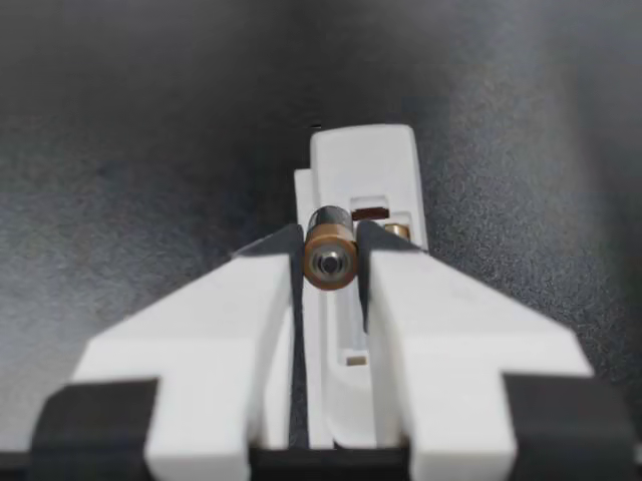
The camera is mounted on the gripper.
What's the distance to the held battery at 331,256 from the camera position (centimeters)? Leave out the unit.
12.2
depth from camera for the spot at 562,390
Measure in centimeters. Leave out the unit.
6.1
Give me the depth of the spot at 137,247. Measure in centimeters. Leave out the unit.
28.4
